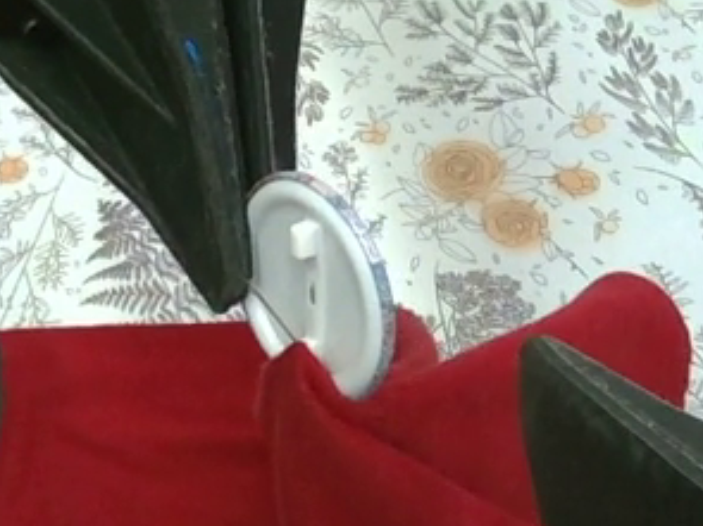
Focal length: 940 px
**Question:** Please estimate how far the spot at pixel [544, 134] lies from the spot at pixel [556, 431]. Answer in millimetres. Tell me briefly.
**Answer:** Estimated: 367 mm.

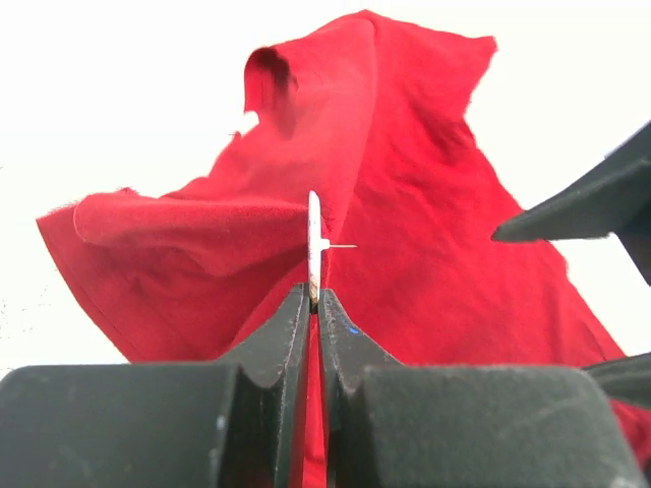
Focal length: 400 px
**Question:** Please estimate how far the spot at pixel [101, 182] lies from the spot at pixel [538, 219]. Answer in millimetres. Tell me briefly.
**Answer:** Estimated: 285 mm.

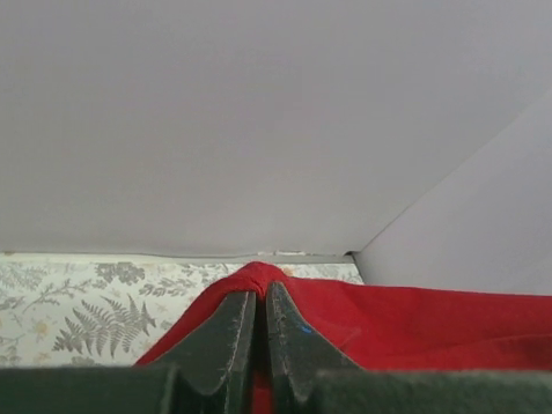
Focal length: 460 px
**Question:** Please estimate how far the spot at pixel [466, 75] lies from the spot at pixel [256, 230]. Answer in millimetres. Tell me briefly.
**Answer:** Estimated: 443 mm.

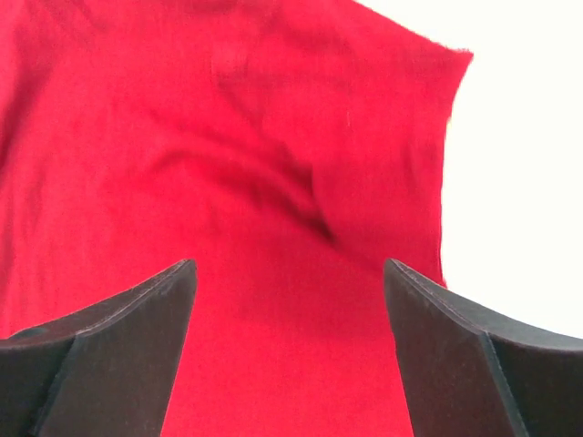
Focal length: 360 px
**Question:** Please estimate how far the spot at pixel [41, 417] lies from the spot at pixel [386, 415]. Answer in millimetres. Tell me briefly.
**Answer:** Estimated: 261 mm.

